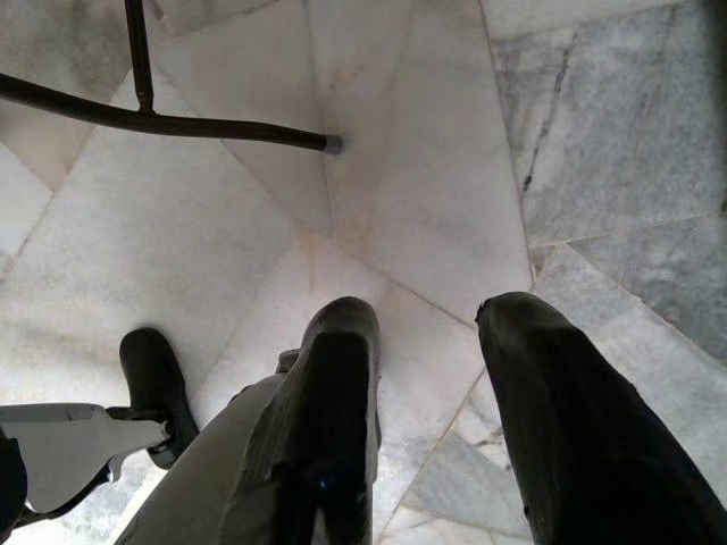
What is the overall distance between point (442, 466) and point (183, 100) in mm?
623

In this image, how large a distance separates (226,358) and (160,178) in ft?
0.880

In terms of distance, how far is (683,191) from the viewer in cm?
62.2

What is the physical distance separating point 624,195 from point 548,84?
18.5 cm

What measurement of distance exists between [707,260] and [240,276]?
25.18 inches

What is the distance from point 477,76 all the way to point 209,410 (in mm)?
595

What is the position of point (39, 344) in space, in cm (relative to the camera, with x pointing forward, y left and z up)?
(65.0, 46.3, -11.3)

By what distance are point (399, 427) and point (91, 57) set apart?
67.5 centimetres

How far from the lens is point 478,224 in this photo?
0.628 m

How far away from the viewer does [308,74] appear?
635 millimetres

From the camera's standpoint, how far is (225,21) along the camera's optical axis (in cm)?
63.7

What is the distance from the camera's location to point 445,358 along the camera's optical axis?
629 millimetres

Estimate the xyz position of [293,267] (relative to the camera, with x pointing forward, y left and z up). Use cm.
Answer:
(63.8, 9.7, -0.2)

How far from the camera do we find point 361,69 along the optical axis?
24.90 inches

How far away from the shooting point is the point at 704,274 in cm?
62.0

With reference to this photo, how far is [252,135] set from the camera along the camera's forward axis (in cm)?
54.7

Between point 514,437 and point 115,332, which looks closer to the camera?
point 514,437

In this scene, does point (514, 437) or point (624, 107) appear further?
point (624, 107)

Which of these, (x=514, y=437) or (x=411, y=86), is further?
(x=411, y=86)

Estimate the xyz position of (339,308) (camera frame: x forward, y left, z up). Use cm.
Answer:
(10.2, 0.6, -0.9)

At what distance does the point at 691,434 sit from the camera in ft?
2.034
